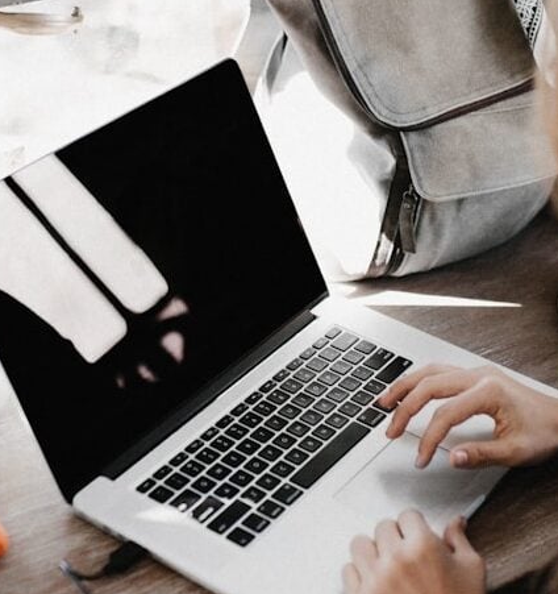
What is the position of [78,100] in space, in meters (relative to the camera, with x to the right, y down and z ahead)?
(-0.22, -0.22, 1.25)

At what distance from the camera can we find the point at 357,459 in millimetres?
865

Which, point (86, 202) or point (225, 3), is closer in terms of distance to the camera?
point (86, 202)

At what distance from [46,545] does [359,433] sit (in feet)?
0.82

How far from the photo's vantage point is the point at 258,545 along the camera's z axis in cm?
78

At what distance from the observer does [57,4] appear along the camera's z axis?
1164mm

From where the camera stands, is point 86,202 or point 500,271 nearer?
point 86,202

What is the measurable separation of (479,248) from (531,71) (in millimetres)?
181

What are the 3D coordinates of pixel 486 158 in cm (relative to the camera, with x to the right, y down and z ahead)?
(19, -13, 107)

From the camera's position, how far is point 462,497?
0.84 m

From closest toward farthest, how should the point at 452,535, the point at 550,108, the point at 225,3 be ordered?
the point at 550,108 → the point at 452,535 → the point at 225,3

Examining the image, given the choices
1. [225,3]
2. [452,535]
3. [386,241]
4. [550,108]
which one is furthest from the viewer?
[225,3]

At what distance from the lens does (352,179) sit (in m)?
1.09

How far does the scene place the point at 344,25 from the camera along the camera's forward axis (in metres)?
1.01

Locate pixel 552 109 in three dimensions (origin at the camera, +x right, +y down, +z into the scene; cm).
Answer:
(16, -11, 67)

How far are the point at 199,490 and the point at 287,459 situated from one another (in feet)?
0.24

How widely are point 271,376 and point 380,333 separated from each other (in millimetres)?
124

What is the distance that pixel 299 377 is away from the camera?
947mm

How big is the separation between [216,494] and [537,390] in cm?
28

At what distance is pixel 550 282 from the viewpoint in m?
1.12

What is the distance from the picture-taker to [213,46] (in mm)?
1321

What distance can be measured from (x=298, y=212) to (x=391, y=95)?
0.46 feet

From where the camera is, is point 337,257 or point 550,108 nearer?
point 550,108
